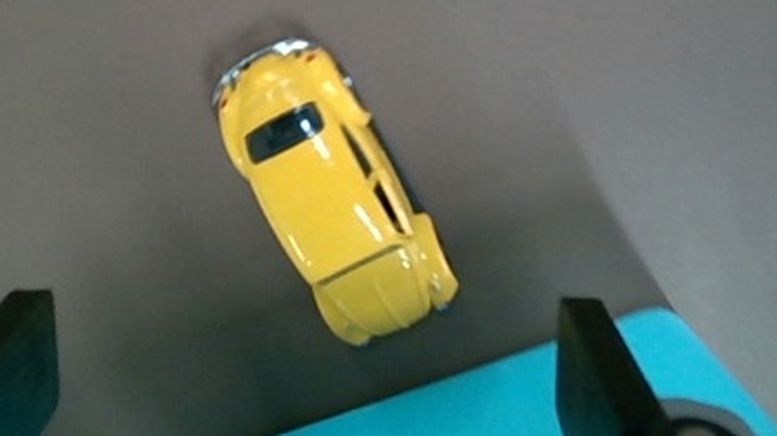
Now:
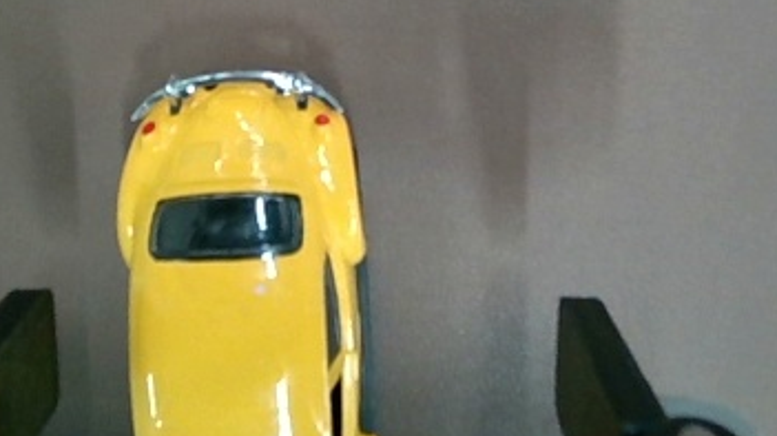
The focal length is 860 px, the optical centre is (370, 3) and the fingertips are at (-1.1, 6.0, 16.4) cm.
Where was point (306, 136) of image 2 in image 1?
[306, 70]
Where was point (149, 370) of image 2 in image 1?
[281, 221]
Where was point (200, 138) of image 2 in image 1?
[252, 96]
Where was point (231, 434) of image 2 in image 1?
[336, 230]
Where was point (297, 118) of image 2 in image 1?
[297, 63]
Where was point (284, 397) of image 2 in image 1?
[354, 202]
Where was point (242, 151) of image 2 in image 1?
[277, 92]
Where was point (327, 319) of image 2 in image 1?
[355, 156]
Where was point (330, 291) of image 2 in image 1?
[352, 142]
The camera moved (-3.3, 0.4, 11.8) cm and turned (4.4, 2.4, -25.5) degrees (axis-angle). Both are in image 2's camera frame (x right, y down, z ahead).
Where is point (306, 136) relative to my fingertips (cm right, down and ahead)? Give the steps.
In image 1: (306, 70)
Lens distortion: small
Without the rotation = (306, 70) rotated by (-4.4, -2.4, 25.5) degrees = (233, 93)
Parallax in x = 233 - 306 = -73 px
Pixels from centre = 233 - 370 = -137 px
Depth = (focal length * move right - pixels from centre * move ahead) / parallax = (860 * (-3.3) - (-137) * 11.8) / (-73) = (-2838 - (-1616.6)) / (-73) = -1221.4 / (-73) = 16.7 cm
Right of the camera = (x - centre x) * depth / focal length = (306 - 370) * 16.7 / 860 = -1.2 cm
Down from the camera = (y - centre y) * depth / focal length = (136 - 3) * 16.7 / 860 = 2.6 cm
Offset = (right, down, depth) - fingertips = (-1.2, 2.6, 16.7) - (-1.1, 6.0, 16.4) = (-0.1, -3.4, 0.3) cm
Between the fingers? no
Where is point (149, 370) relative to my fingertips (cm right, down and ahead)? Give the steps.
In image 1: (281, 221)
Lens distortion: small
Without the rotation = (281, 221) rotated by (-4.4, -2.4, 25.5) degrees = (141, 223)
Parallax in y = 223 - 370 = -147 px
Pixels from centre = 223 - 3 = 220 px
Depth = (focal length * move down - pixels from centre * move ahead) / parallax = (860 * 0.4 - 220 * 11.8) / (-147) = (344 - 2596) / (-147) = -2252 / (-147) = 15.3 cm
Right of the camera = (x - centre x) * depth / focal length = (149 - 370) * 15.3 / 860 = -3.9 cm
Down from the camera = (y - centre y) * depth / focal length = (370 - 3) * 15.3 / 860 = 6.5 cm
Offset = (right, down, depth) - fingertips = (-3.9, 6.5, 15.3) - (-1.1, 6.0, 16.4) = (-2.8, 0.5, -1.1) cm
Between the fingers? maybe
